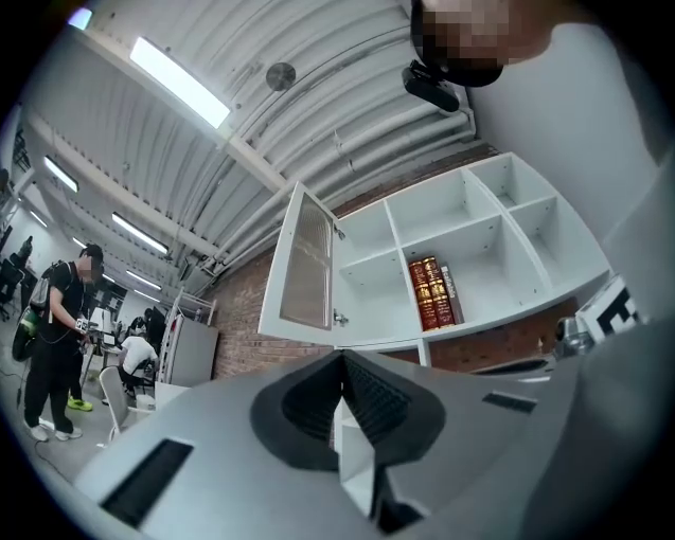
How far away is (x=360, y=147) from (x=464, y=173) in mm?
849

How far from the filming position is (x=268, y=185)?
1.437 meters

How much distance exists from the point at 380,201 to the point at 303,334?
677mm

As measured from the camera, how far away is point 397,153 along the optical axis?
3.423 ft

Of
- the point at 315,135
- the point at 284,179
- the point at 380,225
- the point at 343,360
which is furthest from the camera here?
the point at 284,179

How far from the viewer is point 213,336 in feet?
5.605

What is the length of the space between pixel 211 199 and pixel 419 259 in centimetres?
248.9

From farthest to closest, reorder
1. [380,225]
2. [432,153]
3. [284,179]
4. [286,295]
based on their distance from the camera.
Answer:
[284,179]
[432,153]
[380,225]
[286,295]

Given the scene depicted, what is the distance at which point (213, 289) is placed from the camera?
9.778ft

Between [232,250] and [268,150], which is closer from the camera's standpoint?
[268,150]

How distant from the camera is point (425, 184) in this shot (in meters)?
0.637

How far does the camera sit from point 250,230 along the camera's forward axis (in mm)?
1804

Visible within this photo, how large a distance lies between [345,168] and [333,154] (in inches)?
6.10

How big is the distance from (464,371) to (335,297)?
24.05 inches

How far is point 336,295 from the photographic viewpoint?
0.613 metres

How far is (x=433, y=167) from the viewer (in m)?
1.028

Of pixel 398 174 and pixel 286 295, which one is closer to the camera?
pixel 286 295

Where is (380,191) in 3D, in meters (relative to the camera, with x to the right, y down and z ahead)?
(0.368, -0.673, 1.253)

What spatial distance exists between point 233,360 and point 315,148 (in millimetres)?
2338

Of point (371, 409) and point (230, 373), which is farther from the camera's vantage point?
point (230, 373)

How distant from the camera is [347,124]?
3.719 feet

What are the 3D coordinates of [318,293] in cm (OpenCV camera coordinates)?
(-6.4, 8.0, 52.8)

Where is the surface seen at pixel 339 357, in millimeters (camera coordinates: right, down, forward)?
(1, 59, 101)
